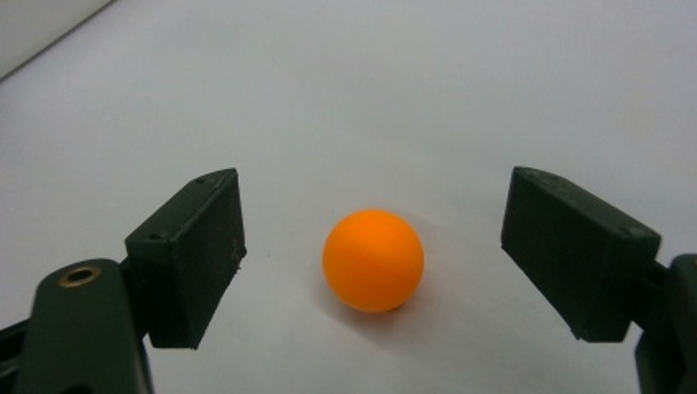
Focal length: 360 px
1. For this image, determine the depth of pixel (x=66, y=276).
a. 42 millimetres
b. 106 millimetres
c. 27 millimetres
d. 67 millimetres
d
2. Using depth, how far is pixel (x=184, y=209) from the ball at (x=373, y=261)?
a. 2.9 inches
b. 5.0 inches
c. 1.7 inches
a
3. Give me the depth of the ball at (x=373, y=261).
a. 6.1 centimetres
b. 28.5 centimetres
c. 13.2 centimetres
c
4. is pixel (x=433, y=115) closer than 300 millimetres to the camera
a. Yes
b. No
a
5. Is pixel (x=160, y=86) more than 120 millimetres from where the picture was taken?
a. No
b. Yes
b
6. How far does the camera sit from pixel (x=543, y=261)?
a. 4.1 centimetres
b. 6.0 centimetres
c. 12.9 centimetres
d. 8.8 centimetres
d
